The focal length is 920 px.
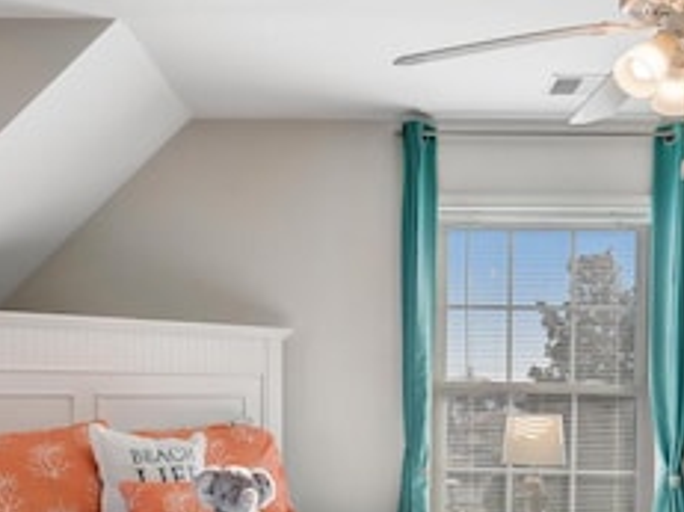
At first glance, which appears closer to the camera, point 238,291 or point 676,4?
point 676,4

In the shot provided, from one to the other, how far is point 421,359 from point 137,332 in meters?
1.12

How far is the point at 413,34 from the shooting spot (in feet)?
10.0

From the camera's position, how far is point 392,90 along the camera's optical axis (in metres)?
3.58

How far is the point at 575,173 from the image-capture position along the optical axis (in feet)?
12.9

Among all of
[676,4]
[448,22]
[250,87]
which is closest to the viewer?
[676,4]

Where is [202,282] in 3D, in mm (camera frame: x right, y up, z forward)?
(-573, -124, 3848)

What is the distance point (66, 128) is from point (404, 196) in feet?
4.41

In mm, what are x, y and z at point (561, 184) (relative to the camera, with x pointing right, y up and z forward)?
(911, 278, 3914)

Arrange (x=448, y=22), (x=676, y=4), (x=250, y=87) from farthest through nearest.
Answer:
(x=250, y=87)
(x=448, y=22)
(x=676, y=4)

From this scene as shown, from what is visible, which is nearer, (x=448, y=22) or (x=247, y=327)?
(x=448, y=22)

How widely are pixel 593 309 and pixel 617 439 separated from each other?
561mm

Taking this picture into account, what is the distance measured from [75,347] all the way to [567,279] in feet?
6.64

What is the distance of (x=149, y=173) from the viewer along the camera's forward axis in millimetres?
3925

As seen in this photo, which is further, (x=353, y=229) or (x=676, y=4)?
(x=353, y=229)

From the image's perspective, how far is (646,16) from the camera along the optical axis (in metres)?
2.11

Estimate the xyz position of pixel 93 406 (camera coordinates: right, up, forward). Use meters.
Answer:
(-0.90, -0.55, 3.30)

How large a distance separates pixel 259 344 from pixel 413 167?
0.95 metres

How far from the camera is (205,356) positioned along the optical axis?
11.7 ft

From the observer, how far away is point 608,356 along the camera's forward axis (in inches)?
153

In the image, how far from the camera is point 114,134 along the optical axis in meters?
3.56

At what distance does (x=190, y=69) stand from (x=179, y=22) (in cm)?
40

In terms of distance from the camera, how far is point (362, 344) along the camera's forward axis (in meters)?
3.82
